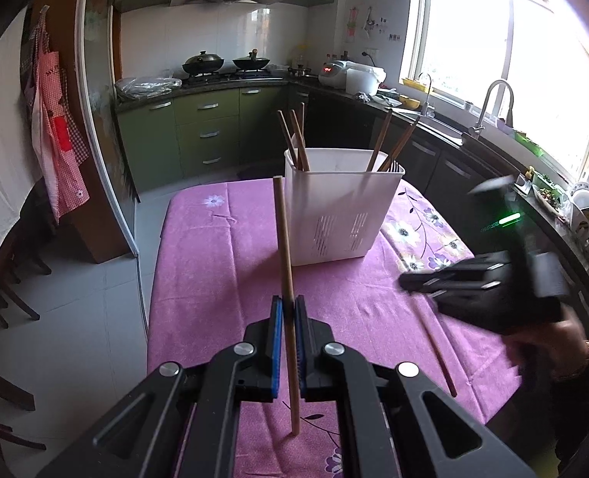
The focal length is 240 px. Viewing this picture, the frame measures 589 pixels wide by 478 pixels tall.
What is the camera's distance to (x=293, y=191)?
256mm

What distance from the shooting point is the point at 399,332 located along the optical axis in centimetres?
27.8

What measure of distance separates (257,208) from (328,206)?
19.8 centimetres

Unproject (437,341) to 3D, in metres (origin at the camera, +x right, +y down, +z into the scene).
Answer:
(0.203, 0.143, 0.267)

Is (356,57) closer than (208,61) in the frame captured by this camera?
No

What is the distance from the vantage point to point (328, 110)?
51.63 inches

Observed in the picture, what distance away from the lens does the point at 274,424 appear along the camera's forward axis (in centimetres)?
18.9

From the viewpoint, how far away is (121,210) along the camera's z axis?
3.510 feet

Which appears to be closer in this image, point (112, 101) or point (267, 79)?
point (112, 101)

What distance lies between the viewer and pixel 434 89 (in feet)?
3.921

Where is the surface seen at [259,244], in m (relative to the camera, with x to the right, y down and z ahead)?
(-0.055, 0.008, 0.372)

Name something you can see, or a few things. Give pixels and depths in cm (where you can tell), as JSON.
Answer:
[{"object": "apron", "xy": [58, 135]}, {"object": "purple flowered tablecloth", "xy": [212, 269], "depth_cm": 32.9}, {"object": "sink tap", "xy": [483, 108]}, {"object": "white slotted utensil holder", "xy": [337, 208], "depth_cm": 27.8}, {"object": "wooden chopstick", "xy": [284, 239]}]

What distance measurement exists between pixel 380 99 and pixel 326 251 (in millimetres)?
1194

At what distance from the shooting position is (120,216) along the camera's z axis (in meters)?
0.996

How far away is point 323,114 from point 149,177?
1.327 metres

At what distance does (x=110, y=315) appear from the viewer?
904 millimetres

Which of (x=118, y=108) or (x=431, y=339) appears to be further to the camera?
(x=118, y=108)

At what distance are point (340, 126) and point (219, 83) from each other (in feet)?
2.946
